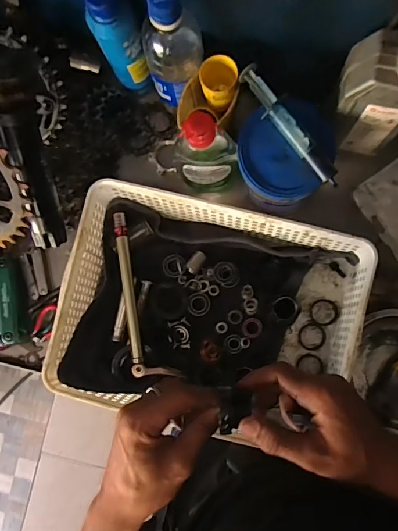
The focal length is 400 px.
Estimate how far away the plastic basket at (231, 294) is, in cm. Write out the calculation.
Opposite edges: (61, 281), (357, 350)
Physical size ≈ 36.0 cm
Size in the image = √((357 − 61)² + (350 − 281)²) = 304 px
Depth = focal length × physical size / size in the image = 400 × 36.0 / 304 = 47.4 cm
